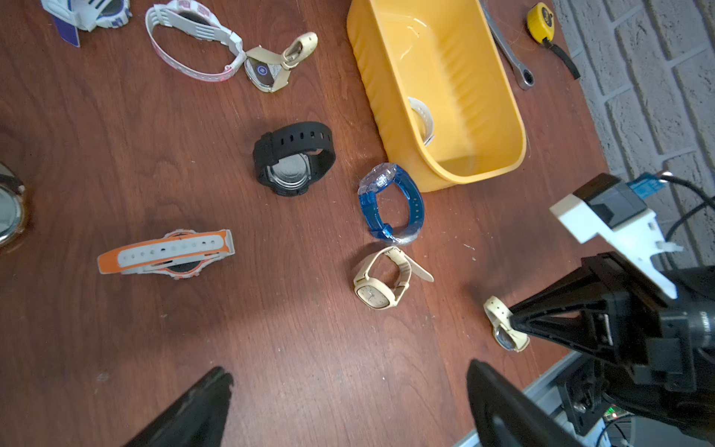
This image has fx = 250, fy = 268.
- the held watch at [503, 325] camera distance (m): 0.274
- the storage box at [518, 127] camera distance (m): 0.293
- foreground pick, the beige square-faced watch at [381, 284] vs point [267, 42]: beige square-faced watch at [381, 284]
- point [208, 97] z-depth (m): 0.222
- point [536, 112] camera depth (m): 0.431
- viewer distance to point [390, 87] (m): 0.240
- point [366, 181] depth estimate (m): 0.239
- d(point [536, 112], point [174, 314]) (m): 0.568
